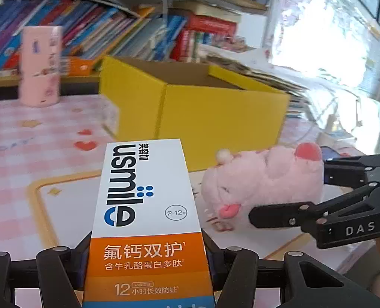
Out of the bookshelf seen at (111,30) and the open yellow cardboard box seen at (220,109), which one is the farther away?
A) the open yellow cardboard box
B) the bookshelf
B)
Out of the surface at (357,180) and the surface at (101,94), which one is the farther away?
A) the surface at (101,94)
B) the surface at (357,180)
A)
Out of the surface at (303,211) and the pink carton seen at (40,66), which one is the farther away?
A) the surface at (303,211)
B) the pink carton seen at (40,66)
B)
